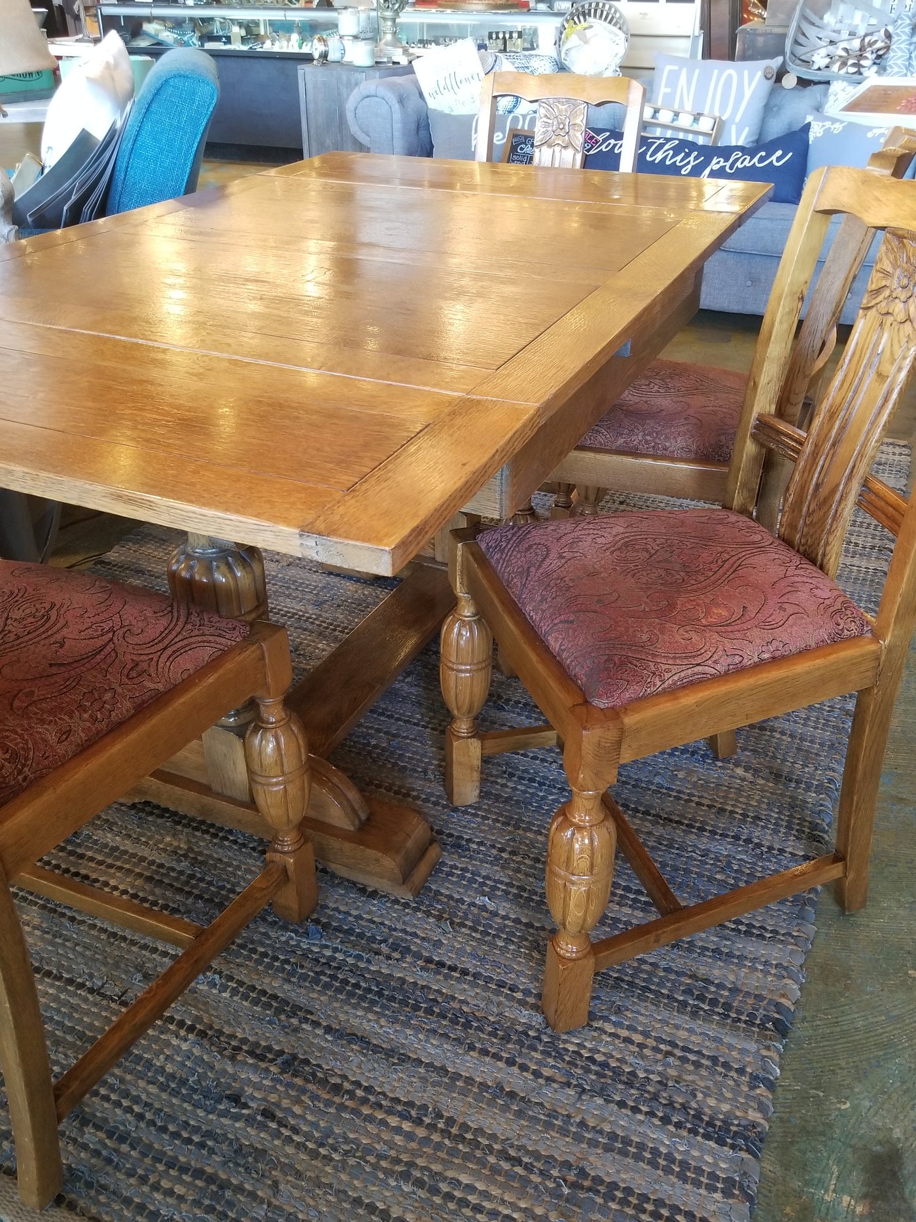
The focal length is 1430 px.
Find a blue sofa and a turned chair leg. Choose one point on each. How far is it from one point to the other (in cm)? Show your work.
Blue sofa: at (721, 274), depth ≈ 414.9 cm
Turned chair leg: at (576, 903), depth ≈ 188.5 cm
Gap in the image plane ≈ 149.5 cm
Depth gap = 414.9 − 188.5 = 226.4 cm
Total distance = √(gap in the image plane² + depth gap²) = √(149.5² + 226.4²) = 271.3 cm
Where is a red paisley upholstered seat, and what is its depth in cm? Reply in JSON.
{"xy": [666, 597], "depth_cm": 192.4}
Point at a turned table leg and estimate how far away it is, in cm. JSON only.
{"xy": [322, 717], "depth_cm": 232.6}
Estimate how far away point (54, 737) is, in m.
1.722
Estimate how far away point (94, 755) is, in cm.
172.0
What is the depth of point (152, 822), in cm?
230.3
